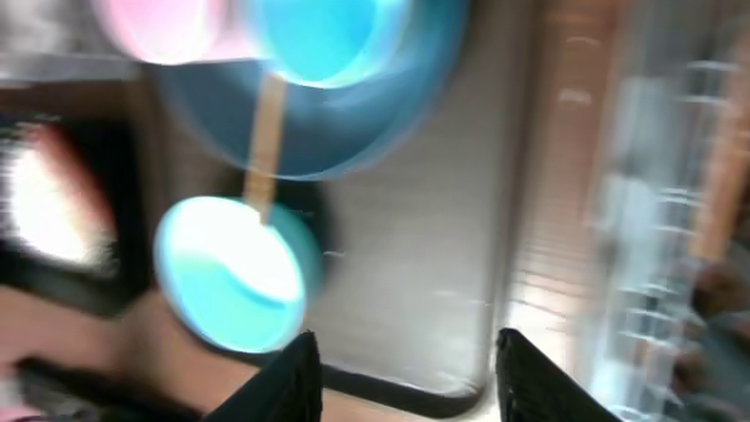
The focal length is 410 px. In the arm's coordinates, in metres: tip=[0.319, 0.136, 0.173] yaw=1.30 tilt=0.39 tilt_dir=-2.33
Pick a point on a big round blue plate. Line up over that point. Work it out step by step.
Big round blue plate: pixel (346, 123)
Where the gripper would land: (498, 205)
Gap right in the picture ≈ -0.102 m
Gap up in the picture ≈ 0.050 m
Picture right, in the arm's axes = (cos(yaw), sin(yaw)) = (cos(1.30), sin(1.30)) = (0.267, 0.964)
Picture up, in the arm's axes = (-sin(yaw), cos(yaw)) = (-0.964, 0.267)
Move = gap right * picture right + gap up * picture up = -0.102 * (0.267, 0.964) + 0.050 * (-0.964, 0.267) = (-0.075, -0.085) m
Target = tip + move = (0.319, 0.136) + (-0.075, -0.085) = (0.244, 0.051) m
Distance to move = sqrt((-0.075)^2 + (-0.085)^2) = 0.113 m
Lined up before the move (within 0.02 m)? 0.113 >= 0.02, so no
